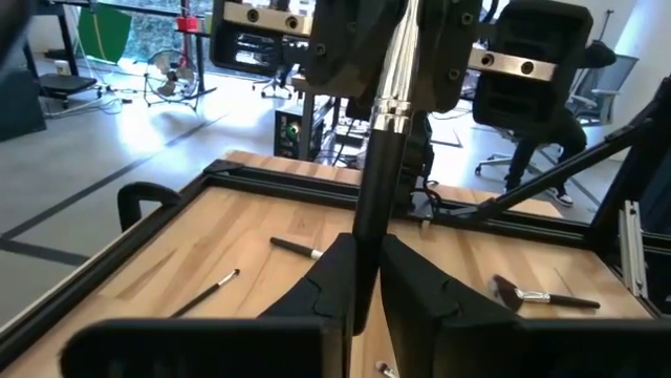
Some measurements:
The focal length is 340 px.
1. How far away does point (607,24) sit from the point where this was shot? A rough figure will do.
11 feet
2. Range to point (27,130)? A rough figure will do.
9 feet
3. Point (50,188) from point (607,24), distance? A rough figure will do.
16 feet
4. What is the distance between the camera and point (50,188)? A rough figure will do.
7 feet
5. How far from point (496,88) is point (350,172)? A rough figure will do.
2 feet
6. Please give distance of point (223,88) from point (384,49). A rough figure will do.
16 feet
